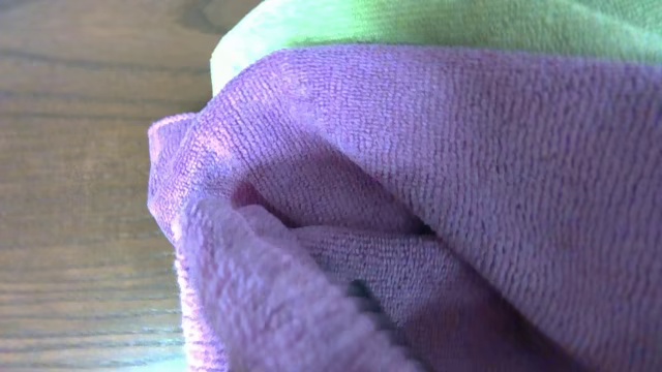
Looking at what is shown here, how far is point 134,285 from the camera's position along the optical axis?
0.16 metres

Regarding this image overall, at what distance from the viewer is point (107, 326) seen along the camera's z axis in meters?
0.16

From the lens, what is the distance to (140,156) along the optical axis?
17.2 centimetres

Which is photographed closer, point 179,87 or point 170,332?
point 170,332

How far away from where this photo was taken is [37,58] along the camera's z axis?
18.1 centimetres

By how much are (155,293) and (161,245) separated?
23 mm

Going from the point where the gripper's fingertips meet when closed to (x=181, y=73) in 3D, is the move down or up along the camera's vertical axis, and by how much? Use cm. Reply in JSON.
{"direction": "up", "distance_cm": 9.5}

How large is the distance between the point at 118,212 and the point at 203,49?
9.7 cm

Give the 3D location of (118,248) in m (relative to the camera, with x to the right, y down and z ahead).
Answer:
(-0.103, 0.032, 0.164)

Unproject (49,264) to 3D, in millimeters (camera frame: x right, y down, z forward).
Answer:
(-136, 39, 162)

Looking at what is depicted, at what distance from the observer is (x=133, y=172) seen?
6.74 inches

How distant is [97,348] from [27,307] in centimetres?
4.0

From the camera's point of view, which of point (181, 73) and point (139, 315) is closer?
point (139, 315)

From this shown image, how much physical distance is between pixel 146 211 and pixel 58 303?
0.06 metres

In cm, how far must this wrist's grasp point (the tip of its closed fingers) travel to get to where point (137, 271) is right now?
11.5

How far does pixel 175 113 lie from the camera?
0.18 meters

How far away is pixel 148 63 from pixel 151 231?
0.09m

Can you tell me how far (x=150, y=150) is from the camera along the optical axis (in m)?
0.16

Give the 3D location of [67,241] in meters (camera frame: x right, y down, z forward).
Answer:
(-0.129, 0.028, 0.165)

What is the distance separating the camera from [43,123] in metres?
0.17

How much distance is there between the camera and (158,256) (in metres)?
0.16

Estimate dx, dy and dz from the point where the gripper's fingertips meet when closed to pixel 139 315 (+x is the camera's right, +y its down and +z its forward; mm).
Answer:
(-90, 28, 64)

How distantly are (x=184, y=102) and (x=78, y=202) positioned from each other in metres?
0.07
